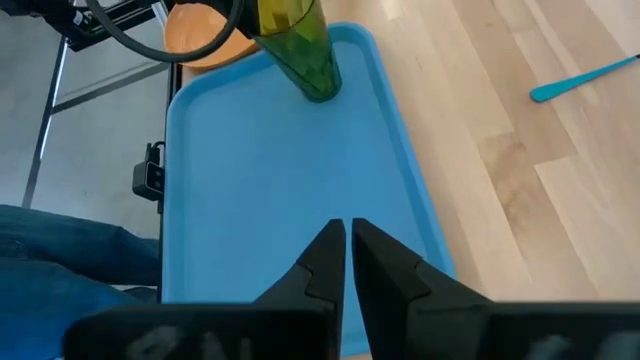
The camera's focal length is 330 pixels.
Q1. Would the tray at pixel (x=285, y=163) remain out ahead of the end effector after it moves 6 inches forward?
A1. Yes.

Q2. After a 5.6 inches push forward along its pointing axis, is the end effector still shy of the green cup at pixel (x=294, y=39)?
A2. Yes.

Q3. From the wrist camera view, is the tray at pixel (x=285, y=163) on the gripper's left side?
A3. Yes.

Q4. so is the green cup at pixel (x=294, y=39) left of the tool tip or what
A4. Yes.

Q5. Measure how far the green cup at pixel (x=294, y=39) sits above or below the gripper's centerline in the wrist view. Give it in inches.
A5. Up: 3.0 inches.

